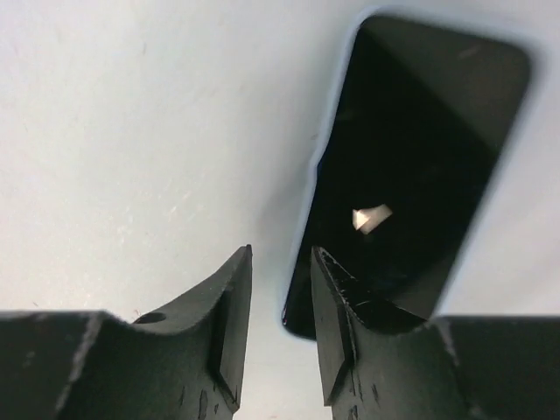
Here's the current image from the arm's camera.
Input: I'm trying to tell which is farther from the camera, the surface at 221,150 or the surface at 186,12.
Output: the surface at 221,150
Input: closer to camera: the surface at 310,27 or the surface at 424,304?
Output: the surface at 310,27
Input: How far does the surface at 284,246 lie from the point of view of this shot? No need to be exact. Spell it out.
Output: seventeen centimetres
